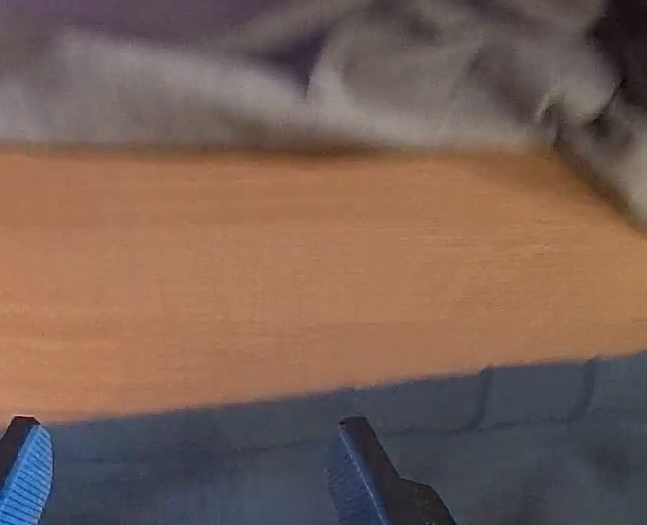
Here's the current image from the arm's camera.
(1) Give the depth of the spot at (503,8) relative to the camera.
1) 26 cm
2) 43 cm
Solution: 1) 26 cm
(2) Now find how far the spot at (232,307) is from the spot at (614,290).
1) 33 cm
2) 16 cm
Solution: 2) 16 cm
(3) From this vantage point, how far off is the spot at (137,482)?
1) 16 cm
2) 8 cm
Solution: 1) 16 cm
